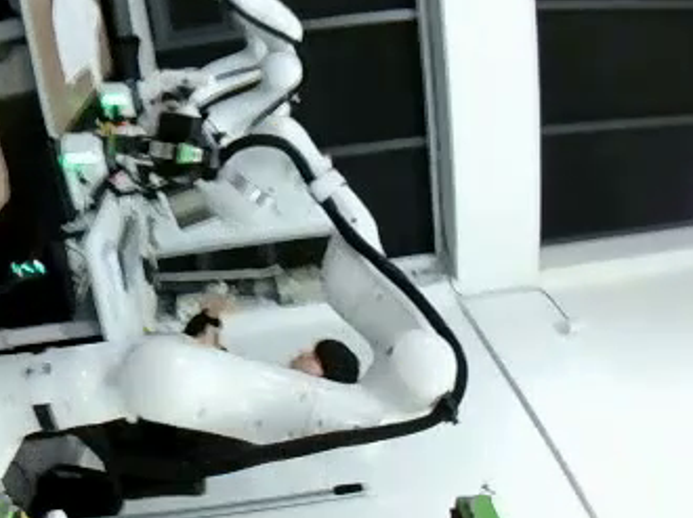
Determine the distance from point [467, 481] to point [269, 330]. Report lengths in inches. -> 64.8
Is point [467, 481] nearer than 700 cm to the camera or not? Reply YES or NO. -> YES.
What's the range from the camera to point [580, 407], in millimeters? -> 3925
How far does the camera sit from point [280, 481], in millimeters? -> 3658
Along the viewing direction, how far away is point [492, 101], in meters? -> 4.701
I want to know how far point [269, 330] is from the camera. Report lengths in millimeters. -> 4610
